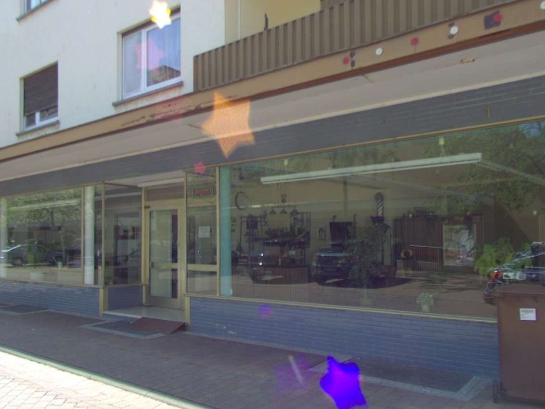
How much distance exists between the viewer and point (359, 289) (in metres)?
11.7

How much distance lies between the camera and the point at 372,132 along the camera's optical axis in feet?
20.6

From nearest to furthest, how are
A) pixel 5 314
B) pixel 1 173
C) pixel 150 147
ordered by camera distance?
pixel 150 147 < pixel 5 314 < pixel 1 173

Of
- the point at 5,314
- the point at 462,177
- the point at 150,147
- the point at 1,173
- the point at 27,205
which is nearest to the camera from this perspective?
the point at 150,147

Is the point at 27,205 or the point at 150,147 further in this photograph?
the point at 27,205

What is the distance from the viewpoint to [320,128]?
6.64m

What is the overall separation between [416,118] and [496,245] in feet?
6.41

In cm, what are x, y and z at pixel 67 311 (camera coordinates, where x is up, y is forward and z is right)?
(-223, 990, -442)

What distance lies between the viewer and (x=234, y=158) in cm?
746

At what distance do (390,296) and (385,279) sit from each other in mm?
380

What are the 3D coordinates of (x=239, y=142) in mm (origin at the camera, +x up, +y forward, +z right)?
(929, 7473, -524)

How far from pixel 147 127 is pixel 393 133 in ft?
11.2

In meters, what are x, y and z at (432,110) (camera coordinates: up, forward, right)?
(1.05, 5.83, 1.84)

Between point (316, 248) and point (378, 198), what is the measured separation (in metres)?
2.07

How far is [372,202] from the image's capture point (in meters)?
11.8

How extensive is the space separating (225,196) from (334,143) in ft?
6.88

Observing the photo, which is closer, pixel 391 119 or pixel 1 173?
pixel 391 119

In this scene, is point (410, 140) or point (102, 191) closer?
point (410, 140)

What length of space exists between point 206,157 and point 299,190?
18.0 feet

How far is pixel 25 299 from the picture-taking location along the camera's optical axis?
35.8 feet

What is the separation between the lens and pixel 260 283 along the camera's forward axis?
33.9 ft

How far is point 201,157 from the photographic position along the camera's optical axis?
7953 millimetres

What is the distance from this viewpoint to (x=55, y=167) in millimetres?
10303
